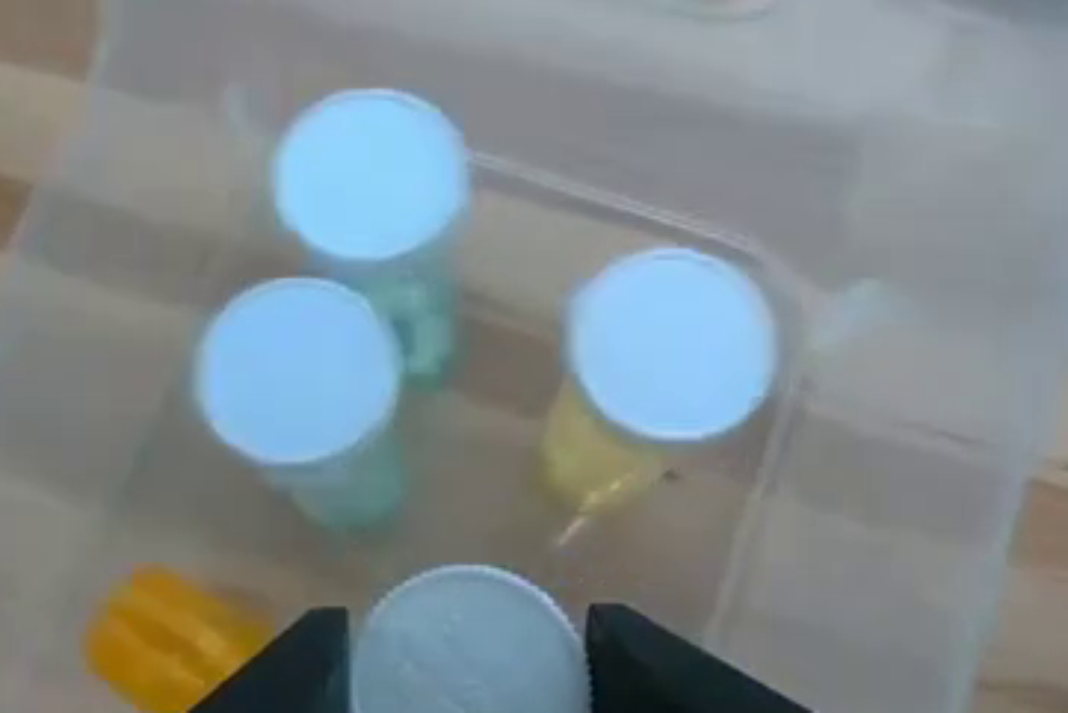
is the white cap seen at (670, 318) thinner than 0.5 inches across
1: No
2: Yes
1: No
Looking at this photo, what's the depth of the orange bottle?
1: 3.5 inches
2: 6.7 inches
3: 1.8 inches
2: 6.7 inches
